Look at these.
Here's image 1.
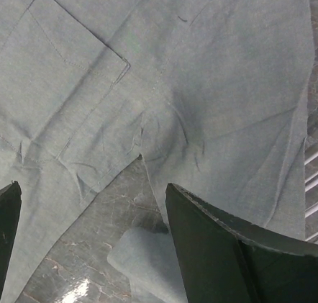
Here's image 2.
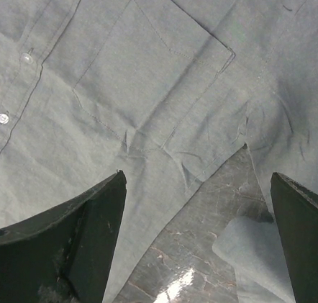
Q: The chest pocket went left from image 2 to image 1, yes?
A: yes
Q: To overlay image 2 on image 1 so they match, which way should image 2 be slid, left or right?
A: left
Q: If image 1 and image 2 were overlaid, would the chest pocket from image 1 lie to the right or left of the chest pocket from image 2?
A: left
